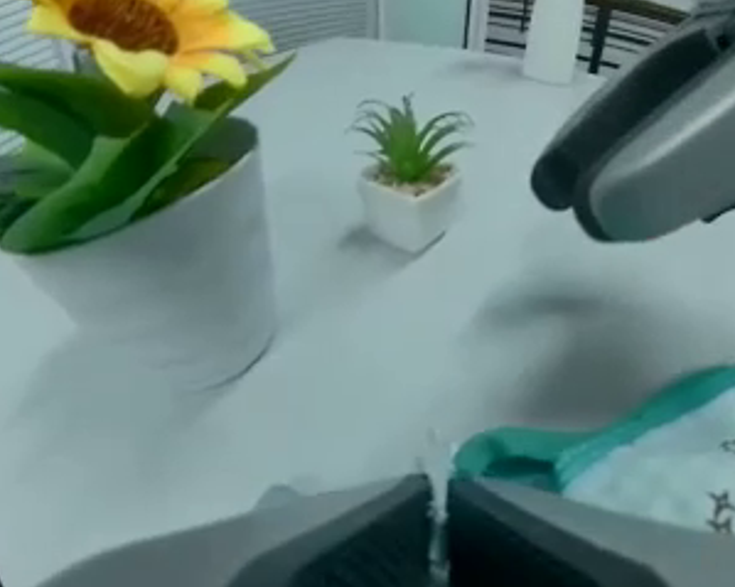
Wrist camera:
The point at 362,467 lies at roughly 0.142 meters from the camera.
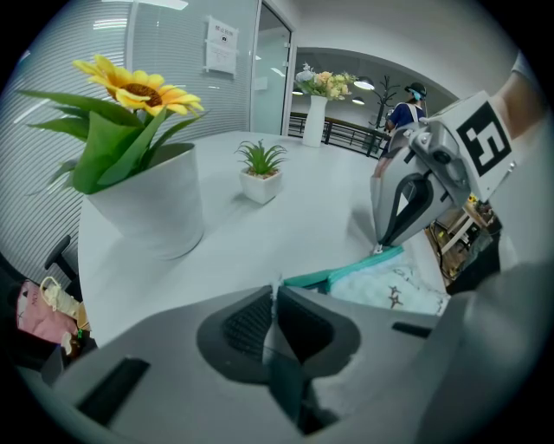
The pouch @ 385,287 lies at roughly 0.101 meters from the camera.
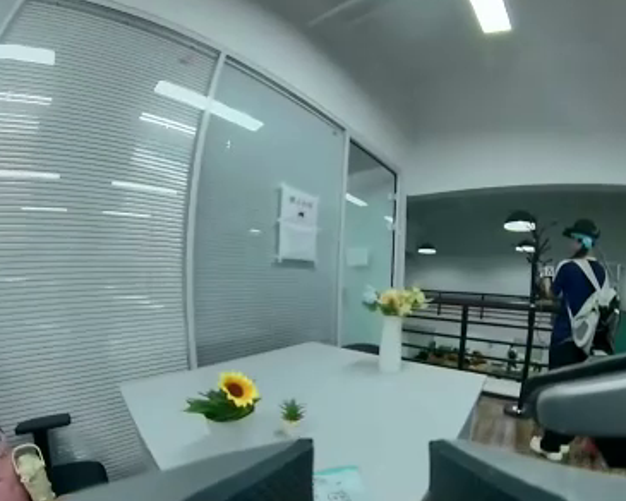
The point at 410,136 lies at roughly 3.001 meters from the camera.
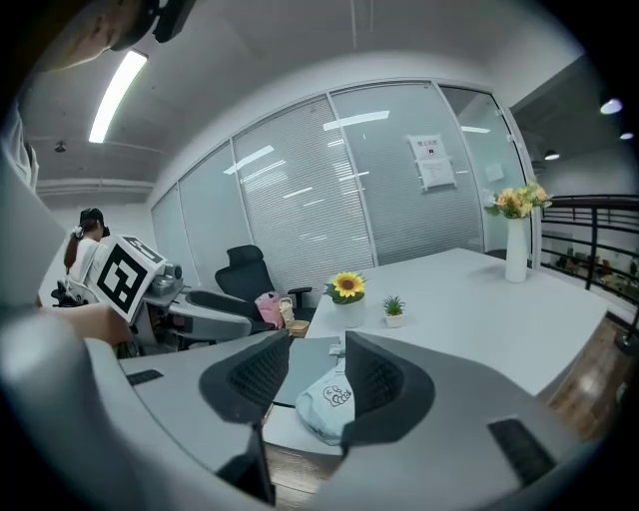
The point at 275,319 lies at roughly 1.078 meters from the camera.
